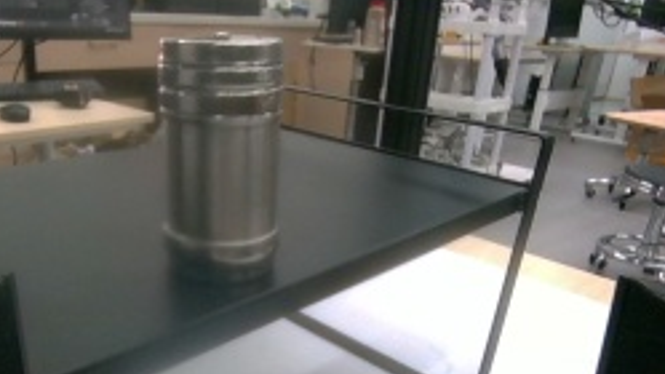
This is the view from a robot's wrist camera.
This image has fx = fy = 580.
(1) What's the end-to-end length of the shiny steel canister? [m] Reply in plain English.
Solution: Maybe 0.081m.
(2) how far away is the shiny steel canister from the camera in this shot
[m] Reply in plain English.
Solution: The depth is 0.172m.
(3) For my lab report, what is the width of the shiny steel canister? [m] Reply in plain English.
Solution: My estimate is 0.035m.
